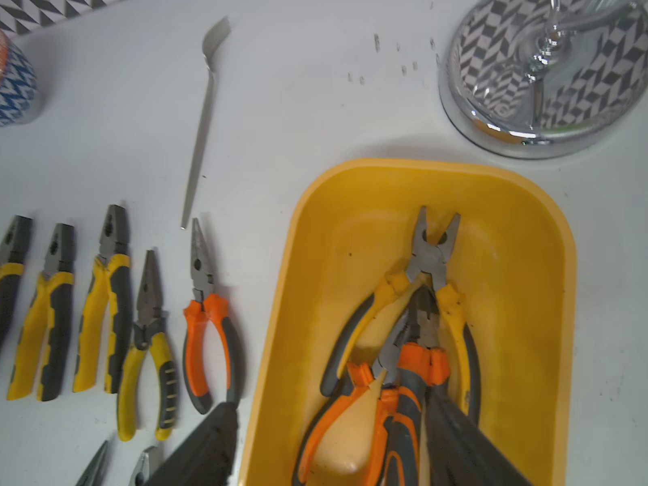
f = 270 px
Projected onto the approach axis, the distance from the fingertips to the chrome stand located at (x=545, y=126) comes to 16.4cm.
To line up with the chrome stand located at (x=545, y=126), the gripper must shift right.
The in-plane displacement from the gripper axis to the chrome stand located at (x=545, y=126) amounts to 17.2cm to the right and 7.8cm up.
